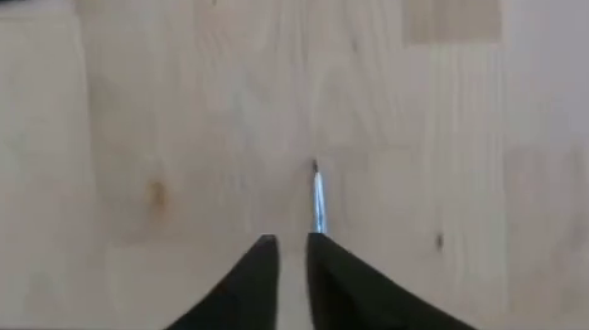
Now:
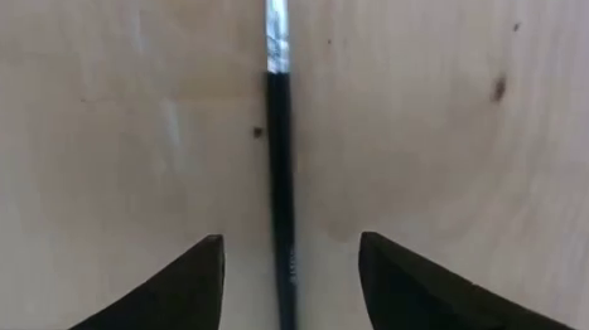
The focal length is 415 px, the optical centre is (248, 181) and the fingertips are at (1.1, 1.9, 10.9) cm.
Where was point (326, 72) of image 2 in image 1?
[346, 233]
